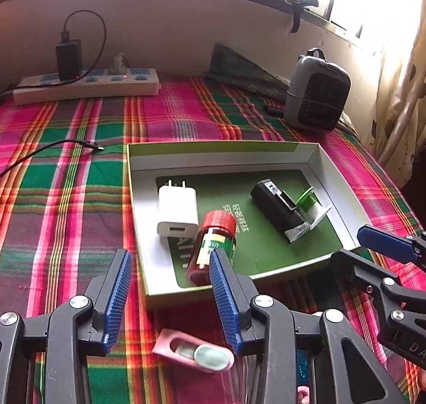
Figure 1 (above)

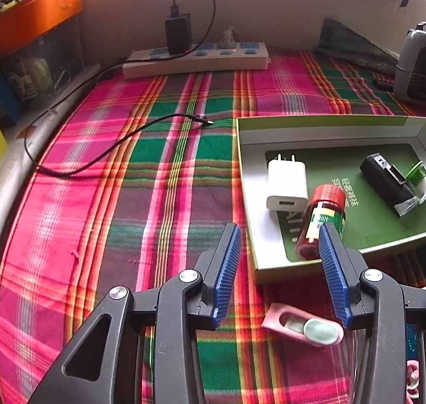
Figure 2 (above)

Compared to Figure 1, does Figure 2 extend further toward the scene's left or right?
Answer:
left
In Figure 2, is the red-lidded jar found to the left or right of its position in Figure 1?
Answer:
right
